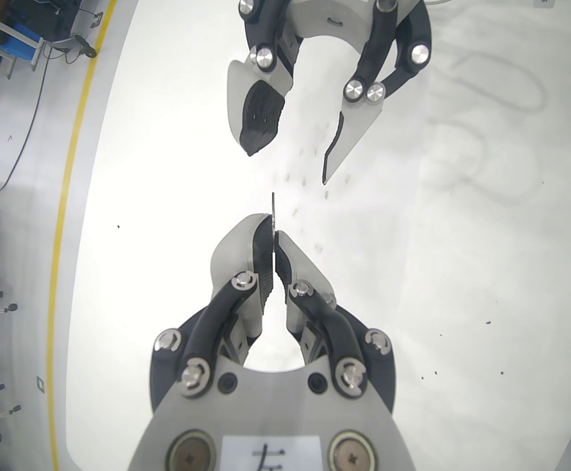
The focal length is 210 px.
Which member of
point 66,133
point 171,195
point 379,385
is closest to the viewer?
point 379,385

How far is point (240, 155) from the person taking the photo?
0.232 m

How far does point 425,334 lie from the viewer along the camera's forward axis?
0.180 metres

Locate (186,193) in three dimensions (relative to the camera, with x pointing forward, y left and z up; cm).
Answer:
(25.0, 10.8, 5.0)

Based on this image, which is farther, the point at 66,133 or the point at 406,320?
the point at 66,133

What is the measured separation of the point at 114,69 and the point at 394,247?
2009mm

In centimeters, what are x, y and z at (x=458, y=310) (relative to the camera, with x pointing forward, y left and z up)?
(17.3, -15.4, -6.3)

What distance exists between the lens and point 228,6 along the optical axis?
242 mm

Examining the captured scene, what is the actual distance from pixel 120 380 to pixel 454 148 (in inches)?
18.38

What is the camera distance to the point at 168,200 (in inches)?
10.11

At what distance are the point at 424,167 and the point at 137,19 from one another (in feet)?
1.459

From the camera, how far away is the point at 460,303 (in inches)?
6.82

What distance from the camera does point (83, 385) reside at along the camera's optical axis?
29.4 centimetres

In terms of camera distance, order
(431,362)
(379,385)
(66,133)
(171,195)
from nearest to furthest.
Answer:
1. (379,385)
2. (431,362)
3. (171,195)
4. (66,133)

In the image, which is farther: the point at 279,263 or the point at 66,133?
the point at 66,133

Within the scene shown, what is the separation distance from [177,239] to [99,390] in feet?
0.855

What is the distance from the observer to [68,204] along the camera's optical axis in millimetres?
1450

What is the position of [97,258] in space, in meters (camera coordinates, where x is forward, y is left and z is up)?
(0.288, 0.253, -0.031)

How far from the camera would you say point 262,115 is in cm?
11.9

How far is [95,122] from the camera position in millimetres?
1375

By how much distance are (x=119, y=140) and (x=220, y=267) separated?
31.2 cm

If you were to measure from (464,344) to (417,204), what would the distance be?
0.413 feet

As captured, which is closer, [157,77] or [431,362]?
[431,362]
